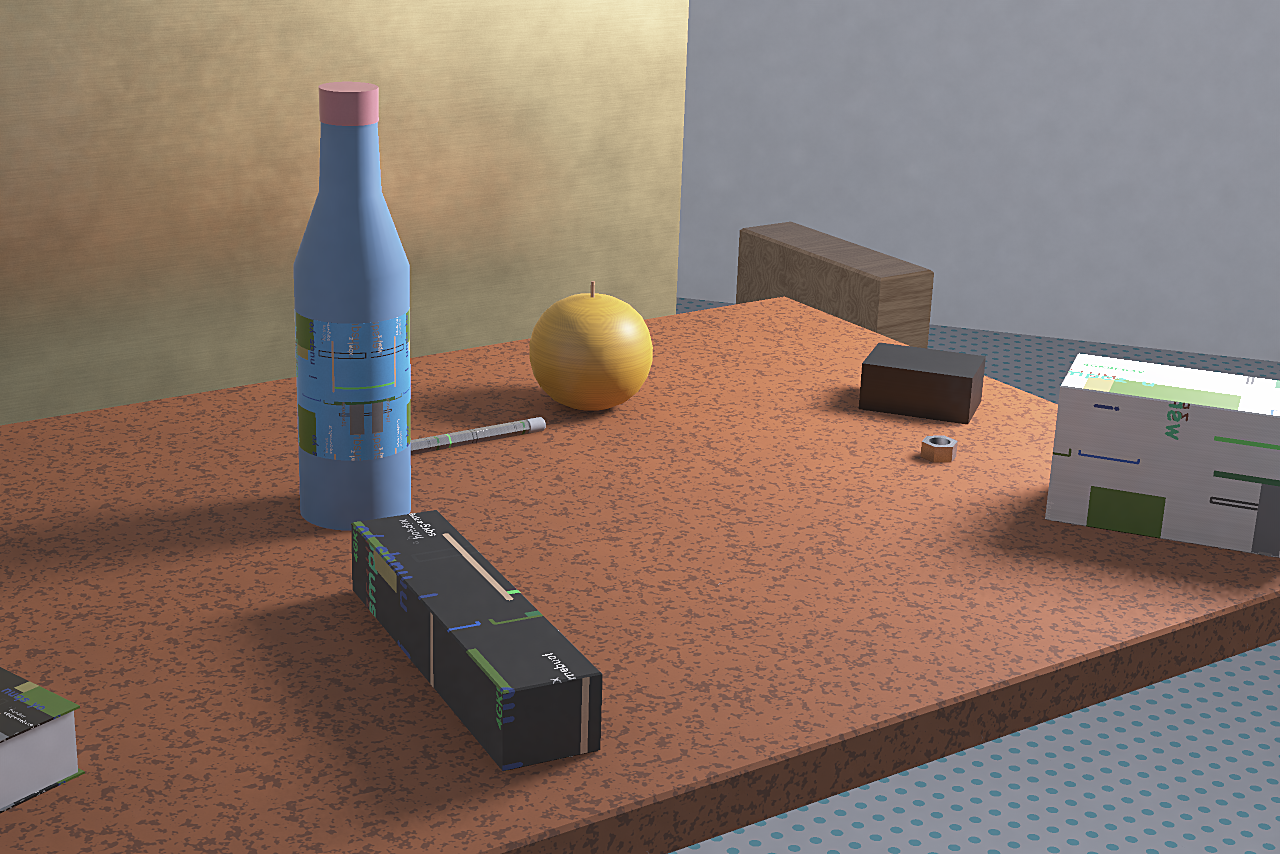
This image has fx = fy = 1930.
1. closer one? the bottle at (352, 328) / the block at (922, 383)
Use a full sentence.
Of the block at (922, 383) and the bottle at (352, 328), the one nearer the lens is the bottle.
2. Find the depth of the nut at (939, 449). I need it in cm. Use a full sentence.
From the viewpoint of this photo, the nut at (939, 449) is 115.1 cm away.
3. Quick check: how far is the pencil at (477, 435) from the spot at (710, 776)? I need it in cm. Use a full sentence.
The Euclidean distance from the pencil at (477, 435) to the spot at (710, 776) measures 40.3 cm.
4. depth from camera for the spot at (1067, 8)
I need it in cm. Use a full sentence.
From the viewpoint of this photo, the spot at (1067, 8) is 371.0 cm away.
